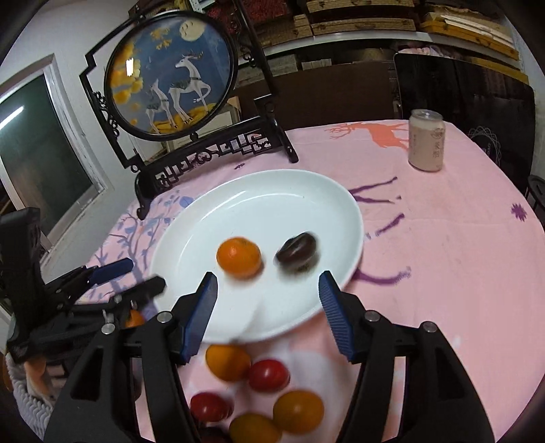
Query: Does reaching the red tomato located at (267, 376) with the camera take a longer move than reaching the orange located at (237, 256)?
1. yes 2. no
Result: 2
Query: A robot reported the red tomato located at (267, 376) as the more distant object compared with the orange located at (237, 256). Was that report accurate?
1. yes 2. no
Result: 2
